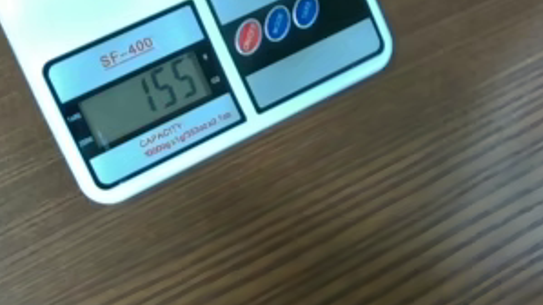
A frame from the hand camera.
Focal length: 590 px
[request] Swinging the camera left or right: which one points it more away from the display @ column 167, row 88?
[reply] right
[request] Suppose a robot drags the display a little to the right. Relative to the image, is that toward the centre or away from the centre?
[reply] toward the centre
